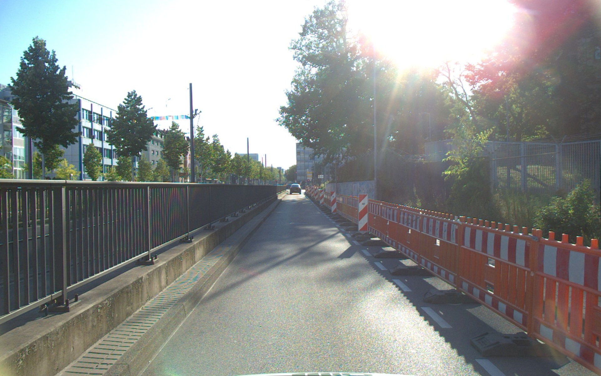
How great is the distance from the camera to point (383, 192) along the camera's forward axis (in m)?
29.7

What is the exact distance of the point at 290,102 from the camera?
63.4 metres

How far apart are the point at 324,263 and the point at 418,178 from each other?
1696cm

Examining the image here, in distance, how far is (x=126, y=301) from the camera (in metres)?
5.04

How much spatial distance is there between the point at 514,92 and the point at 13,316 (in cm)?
3856

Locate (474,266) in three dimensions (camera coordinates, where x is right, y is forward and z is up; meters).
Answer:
(2.22, 6.63, -1.02)

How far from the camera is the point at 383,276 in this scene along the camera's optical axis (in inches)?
346

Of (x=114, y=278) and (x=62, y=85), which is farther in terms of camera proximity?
(x=62, y=85)

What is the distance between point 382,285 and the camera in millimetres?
7966

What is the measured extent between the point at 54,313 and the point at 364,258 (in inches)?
313

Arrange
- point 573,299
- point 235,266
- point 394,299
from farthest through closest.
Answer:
point 235,266 > point 394,299 > point 573,299

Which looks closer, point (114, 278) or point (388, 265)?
point (114, 278)

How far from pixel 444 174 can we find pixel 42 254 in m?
15.9

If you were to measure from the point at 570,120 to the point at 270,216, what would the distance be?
95.0 feet

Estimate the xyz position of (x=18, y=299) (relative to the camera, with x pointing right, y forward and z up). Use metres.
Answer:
(-1.97, 3.47, -0.75)

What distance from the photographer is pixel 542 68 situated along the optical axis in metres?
34.1

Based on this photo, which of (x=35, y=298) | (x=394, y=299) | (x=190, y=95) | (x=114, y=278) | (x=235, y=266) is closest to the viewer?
(x=35, y=298)

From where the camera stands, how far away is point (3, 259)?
329cm

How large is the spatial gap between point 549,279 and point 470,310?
1.83 metres

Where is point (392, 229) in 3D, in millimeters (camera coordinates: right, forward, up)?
(2073, 12097, -1020)

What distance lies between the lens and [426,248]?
8918mm

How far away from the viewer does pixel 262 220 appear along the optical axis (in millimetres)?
20760

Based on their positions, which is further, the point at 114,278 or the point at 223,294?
the point at 223,294
